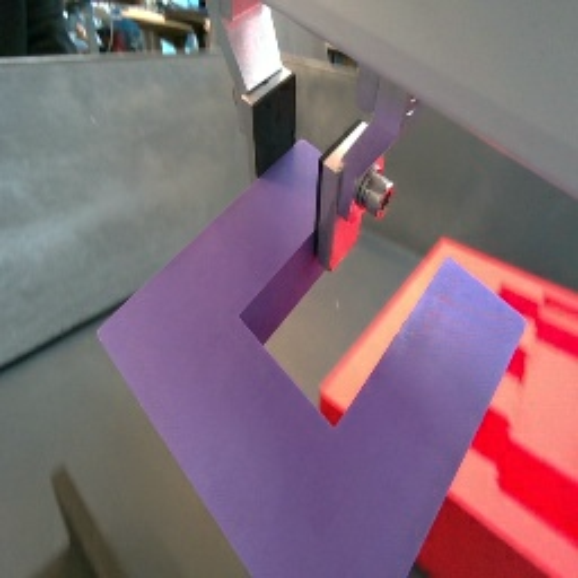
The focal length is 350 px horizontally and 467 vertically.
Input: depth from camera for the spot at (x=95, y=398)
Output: 26.6 centimeters or so.
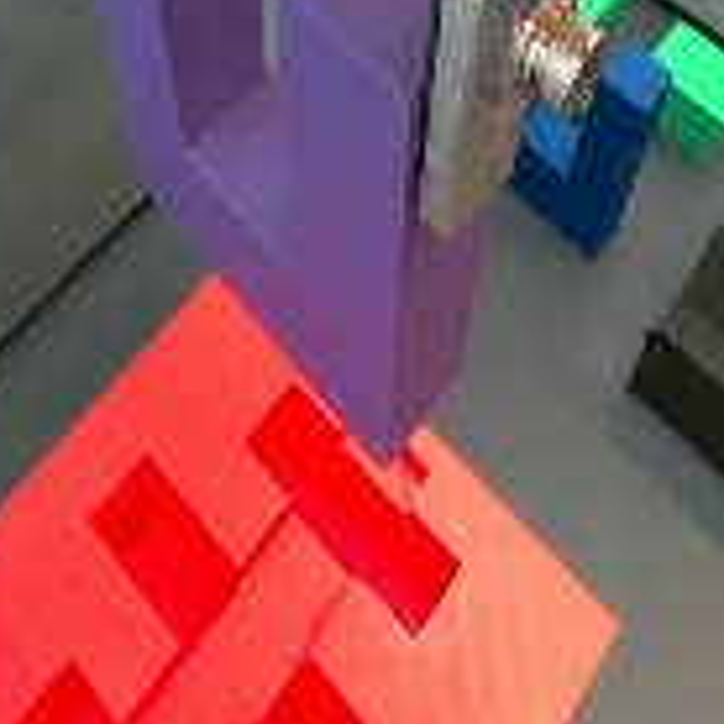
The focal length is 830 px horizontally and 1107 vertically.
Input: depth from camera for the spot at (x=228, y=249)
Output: 21.9 centimeters or so.
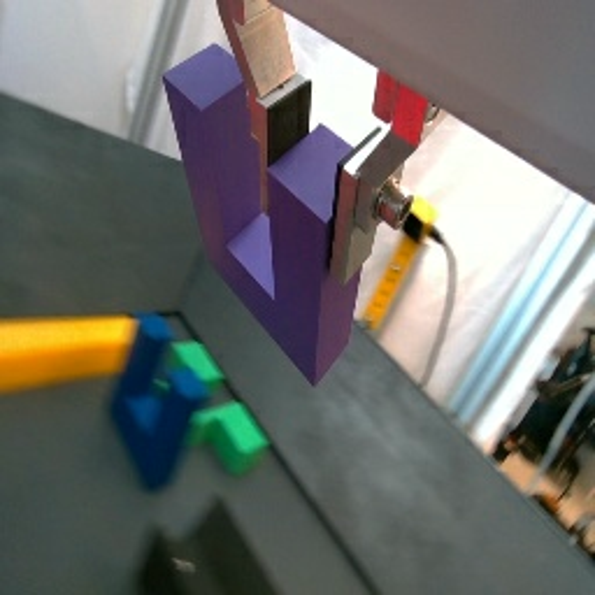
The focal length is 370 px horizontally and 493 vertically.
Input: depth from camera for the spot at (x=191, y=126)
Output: 16.7 centimeters or so.
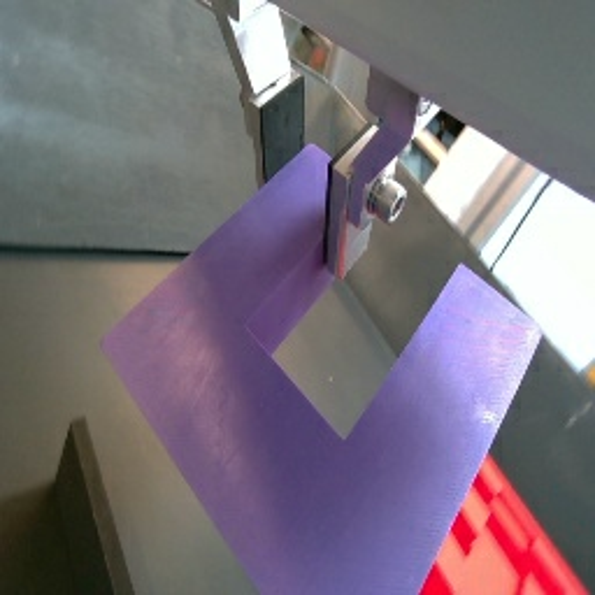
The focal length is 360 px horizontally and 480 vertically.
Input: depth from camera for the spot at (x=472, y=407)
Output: 14.7 centimeters or so.
